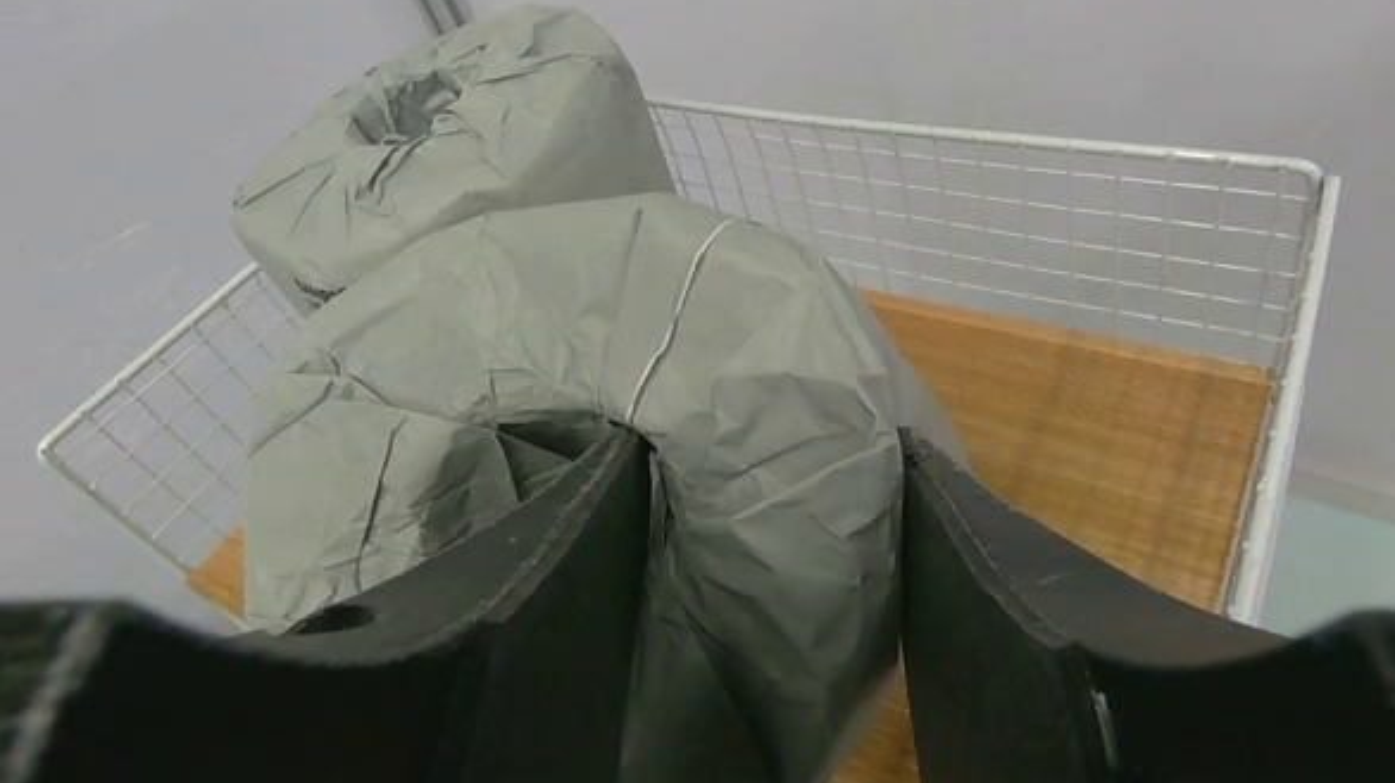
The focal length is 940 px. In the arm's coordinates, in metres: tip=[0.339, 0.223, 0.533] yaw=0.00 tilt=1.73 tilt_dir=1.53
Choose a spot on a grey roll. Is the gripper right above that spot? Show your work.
Grey roll: at (739, 377)
Going straight down, the gripper lands at: (765, 440)
Offset right in the image ≈ 0.003 m
Offset up in the image ≈ -0.012 m, ignoring height (the point only appears above the landing spot because of the viewpoint)
Image right, in the arm's axes = (cos(yaw), sin(yaw)) = (cos(0.00), sin(0.00)) = (1.000, 0.000)
Image up, in the arm's axes = (-sin(yaw), cos(yaw)) = (0.000, 1.000)
Move = offset right * image right + offset up * image up = 0.003 * (1.000, 0.000) + (-0.012) * (0.000, 1.000) = (0.003, -0.012) m
Target = tip + move = (0.339, 0.223) + (0.003, -0.012) = (0.342, 0.211) m
Length of the move = sqrt(0.003^2 + (-0.012)^2) = 0.012 m
Lined up (within 0.02 m)? 0.012 < 0.02, so yes
